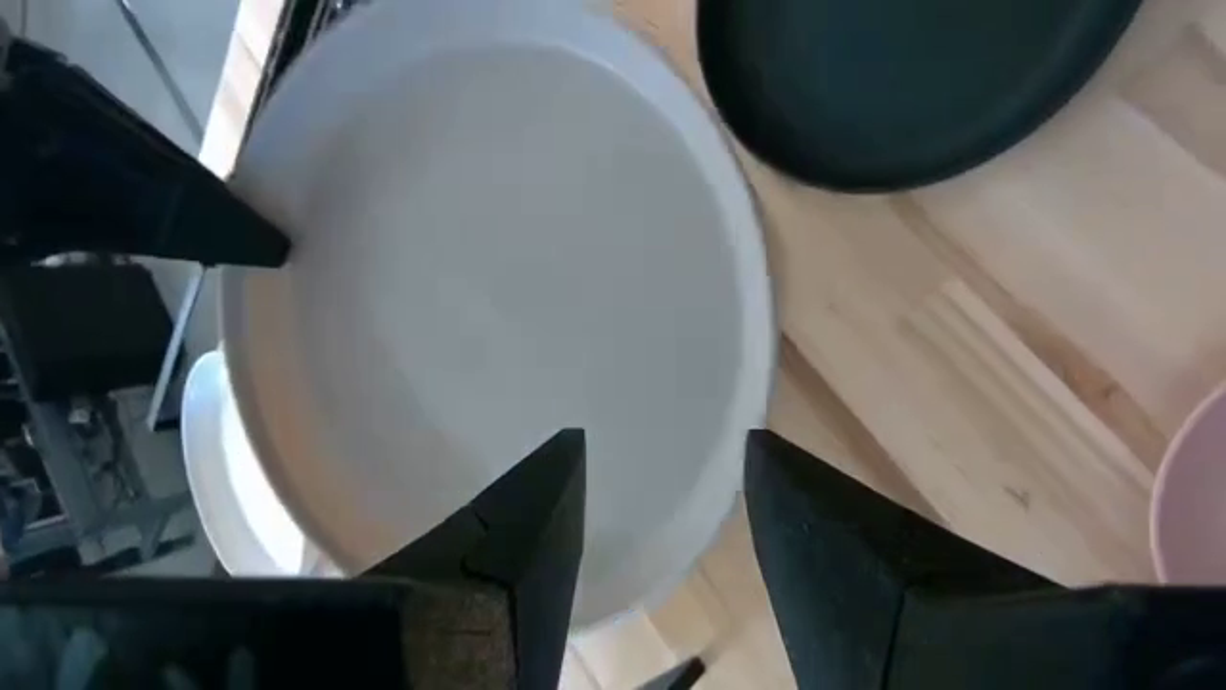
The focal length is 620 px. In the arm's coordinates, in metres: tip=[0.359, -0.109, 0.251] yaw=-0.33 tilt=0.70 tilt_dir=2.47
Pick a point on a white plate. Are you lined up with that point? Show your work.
White plate: pixel (518, 296)
Spot straight below the gripper: (963, 335)
Offset right in the image ≈ -0.092 m
Offset up in the image ≈ 0.025 m
Image right, in the arm's axes = (cos(yaw), sin(yaw)) = (cos(-0.33), sin(-0.33)) = (0.946, -0.324)
Image up, in the arm's axes = (-sin(yaw), cos(yaw)) = (0.324, 0.946)
Move = offset right × image right + offset up × image up = -0.092 × (0.946, -0.324) + 0.025 × (0.324, 0.946) = (-0.079, 0.053) m
New position = tip + move = (0.359, -0.109) + (-0.079, 0.053) = (0.280, -0.056) m
Distance to move = √((-0.079)² + 0.053²) = 0.095 m
Lined up (within 0.02 m)? 0.095 ≥ 0.02, so no
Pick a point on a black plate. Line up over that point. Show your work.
Black plate: pixel (874, 92)
Spot straight below the gripper: (963, 335)
Offset right in the image ≈ -0.046 m
Offset up in the image ≈ 0.122 m
Image right, in the arm's axes = (cos(yaw), sin(yaw)) = (cos(-0.33), sin(-0.33)) = (0.946, -0.324)
Image up, in the arm's axes = (-sin(yaw), cos(yaw)) = (0.324, 0.946)
Move = offset right × image right + offset up × image up = -0.046 × (0.946, -0.324) + 0.122 × (0.324, 0.946) = (-0.004, 0.130) m
New position = tip + move = (0.359, -0.109) + (-0.004, 0.130) = (0.355, 0.021) m
Distance to move = √((-0.004)² + 0.130²) = 0.130 m
Already lined up (within 0.02 m)? 0.130 ≥ 0.02, so no
